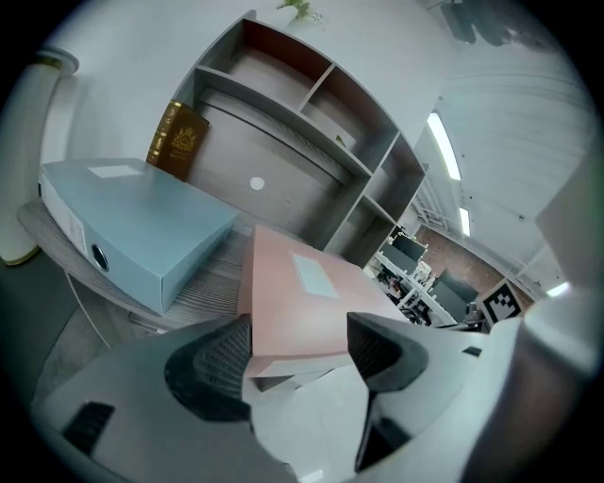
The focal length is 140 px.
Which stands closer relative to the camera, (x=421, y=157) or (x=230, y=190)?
(x=230, y=190)

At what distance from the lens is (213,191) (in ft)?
1.460

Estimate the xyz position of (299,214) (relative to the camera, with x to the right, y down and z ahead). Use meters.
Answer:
(-0.004, -0.123, 0.575)

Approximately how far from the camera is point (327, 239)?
0.523 m

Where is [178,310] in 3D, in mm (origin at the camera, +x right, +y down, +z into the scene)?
(-127, 69, 114)

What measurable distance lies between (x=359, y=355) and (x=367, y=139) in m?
0.699

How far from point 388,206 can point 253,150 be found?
0.633 meters

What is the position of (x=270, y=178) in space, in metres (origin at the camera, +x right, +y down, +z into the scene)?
(-0.108, -0.238, 0.481)

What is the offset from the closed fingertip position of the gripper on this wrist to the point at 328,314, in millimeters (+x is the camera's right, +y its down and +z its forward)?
(18, 11, 12)

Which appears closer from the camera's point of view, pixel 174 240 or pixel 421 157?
pixel 174 240

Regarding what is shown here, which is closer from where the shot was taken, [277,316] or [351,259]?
[277,316]

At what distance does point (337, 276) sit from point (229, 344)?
5.95 inches

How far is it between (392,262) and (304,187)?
2474mm

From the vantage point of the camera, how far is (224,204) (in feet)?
0.901

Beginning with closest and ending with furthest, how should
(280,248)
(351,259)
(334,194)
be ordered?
1. (280,248)
2. (334,194)
3. (351,259)

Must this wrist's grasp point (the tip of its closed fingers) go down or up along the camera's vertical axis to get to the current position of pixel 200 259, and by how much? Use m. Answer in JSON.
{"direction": "up", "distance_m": 0.033}

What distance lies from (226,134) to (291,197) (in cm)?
32.2

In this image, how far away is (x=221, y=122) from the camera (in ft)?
1.125

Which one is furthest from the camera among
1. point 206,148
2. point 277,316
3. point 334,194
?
point 334,194

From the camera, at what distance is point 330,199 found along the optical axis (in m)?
0.576

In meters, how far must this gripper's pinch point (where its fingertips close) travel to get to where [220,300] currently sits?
0.118

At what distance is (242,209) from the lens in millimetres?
501

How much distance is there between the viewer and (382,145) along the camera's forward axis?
41.8cm

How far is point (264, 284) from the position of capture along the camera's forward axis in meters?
0.116

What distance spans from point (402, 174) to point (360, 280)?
0.689 m

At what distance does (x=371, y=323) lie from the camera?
66mm

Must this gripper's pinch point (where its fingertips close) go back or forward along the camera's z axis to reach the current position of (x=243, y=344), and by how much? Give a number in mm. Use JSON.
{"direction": "back", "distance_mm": 40}
